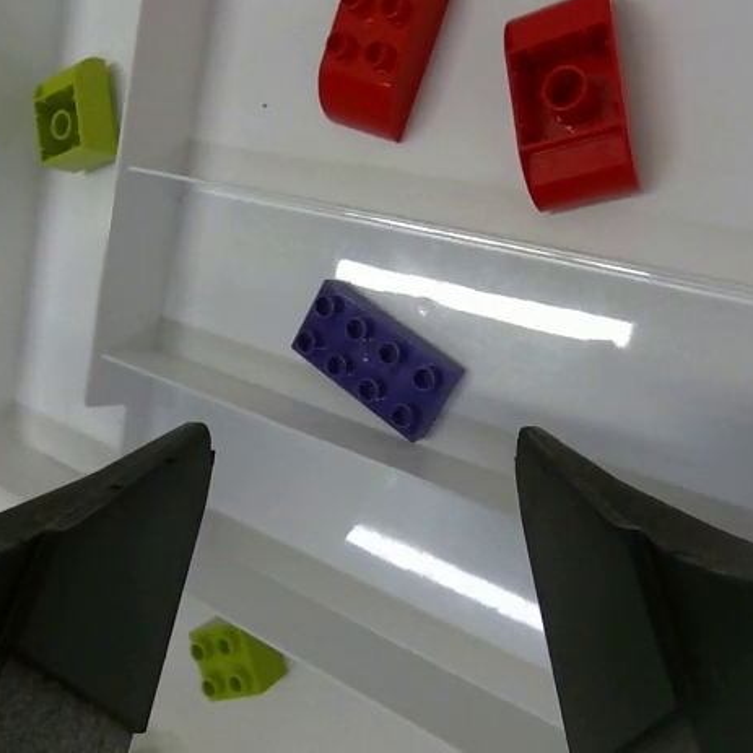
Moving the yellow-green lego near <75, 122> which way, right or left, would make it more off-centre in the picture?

left

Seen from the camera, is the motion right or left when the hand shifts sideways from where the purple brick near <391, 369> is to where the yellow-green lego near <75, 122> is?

left

